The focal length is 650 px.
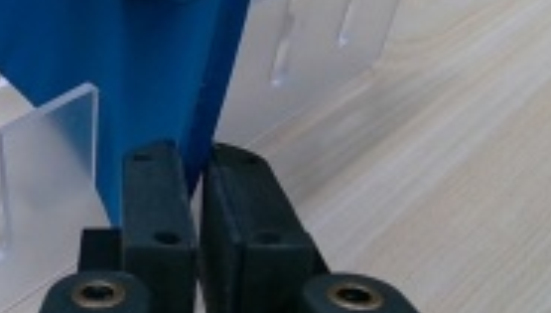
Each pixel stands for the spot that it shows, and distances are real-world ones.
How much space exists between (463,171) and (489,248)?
3.6 cm

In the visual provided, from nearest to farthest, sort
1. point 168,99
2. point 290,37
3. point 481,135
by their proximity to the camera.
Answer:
1. point 168,99
2. point 290,37
3. point 481,135

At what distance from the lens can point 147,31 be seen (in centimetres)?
13.4

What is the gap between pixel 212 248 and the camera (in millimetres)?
96

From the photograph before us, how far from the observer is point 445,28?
33.0 cm

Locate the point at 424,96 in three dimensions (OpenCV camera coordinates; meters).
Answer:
(0.059, -0.024, 0.288)

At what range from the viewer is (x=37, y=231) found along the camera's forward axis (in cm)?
17.4

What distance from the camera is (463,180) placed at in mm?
256

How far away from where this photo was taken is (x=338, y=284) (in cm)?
8.1

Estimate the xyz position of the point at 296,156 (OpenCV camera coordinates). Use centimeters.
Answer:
(0.6, 0.0, 25.1)

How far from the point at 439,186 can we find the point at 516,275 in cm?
4.2

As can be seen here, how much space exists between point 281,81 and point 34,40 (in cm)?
9.3

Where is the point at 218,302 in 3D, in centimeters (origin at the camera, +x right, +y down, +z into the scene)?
(-0.8, 2.1, 9.1)

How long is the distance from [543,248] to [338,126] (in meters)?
0.08

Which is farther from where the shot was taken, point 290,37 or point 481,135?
point 481,135

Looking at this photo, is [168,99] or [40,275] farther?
[40,275]

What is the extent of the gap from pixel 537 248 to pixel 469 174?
0.120ft

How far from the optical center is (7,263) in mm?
172

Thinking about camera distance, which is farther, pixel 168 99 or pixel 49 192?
pixel 49 192

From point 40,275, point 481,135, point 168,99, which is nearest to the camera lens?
point 168,99

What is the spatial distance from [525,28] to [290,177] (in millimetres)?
161

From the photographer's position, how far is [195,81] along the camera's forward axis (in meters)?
0.12

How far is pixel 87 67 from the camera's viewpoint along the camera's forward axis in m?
0.17
